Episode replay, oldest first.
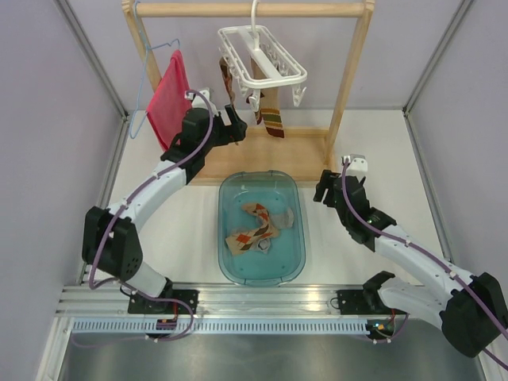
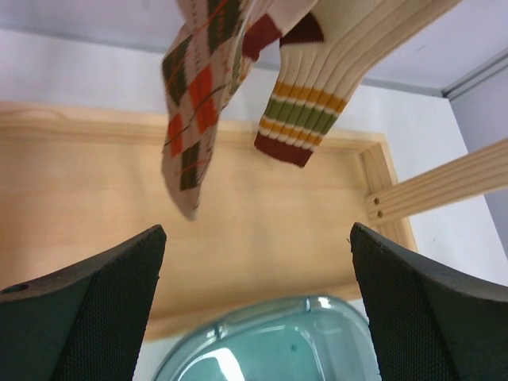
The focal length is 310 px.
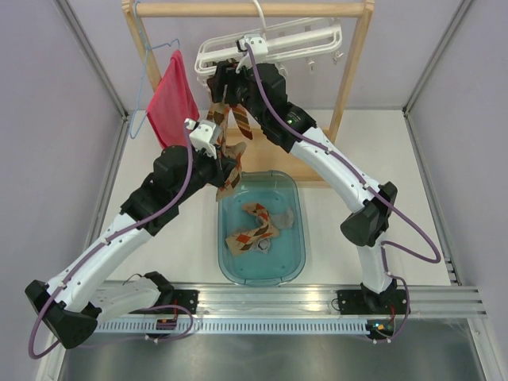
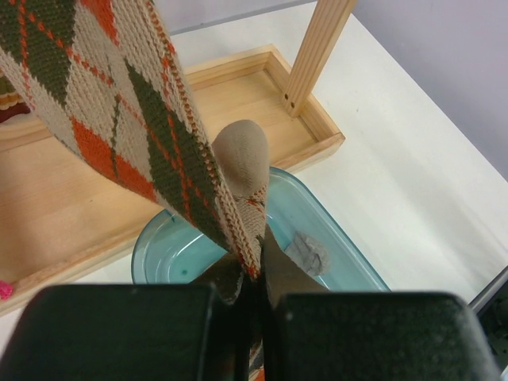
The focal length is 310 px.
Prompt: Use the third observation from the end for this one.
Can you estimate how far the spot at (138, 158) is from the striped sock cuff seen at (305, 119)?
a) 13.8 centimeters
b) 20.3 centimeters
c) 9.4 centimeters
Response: b

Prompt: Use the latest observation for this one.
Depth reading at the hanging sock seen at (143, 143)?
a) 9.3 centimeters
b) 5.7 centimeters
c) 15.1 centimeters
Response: a

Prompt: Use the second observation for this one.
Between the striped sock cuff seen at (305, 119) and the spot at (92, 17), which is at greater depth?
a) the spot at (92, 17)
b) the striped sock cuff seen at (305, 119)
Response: a

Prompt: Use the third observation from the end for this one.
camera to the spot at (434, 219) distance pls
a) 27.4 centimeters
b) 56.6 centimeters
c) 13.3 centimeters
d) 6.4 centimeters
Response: b

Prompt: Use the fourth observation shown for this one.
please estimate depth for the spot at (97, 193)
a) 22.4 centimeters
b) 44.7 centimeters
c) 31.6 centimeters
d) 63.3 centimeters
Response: b

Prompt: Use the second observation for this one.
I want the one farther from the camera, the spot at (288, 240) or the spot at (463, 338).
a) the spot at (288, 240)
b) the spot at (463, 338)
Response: a

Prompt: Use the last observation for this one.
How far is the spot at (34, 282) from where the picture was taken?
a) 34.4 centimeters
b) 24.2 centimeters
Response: a

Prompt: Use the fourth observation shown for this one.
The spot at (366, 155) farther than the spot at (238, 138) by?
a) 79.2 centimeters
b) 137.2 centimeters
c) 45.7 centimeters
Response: c

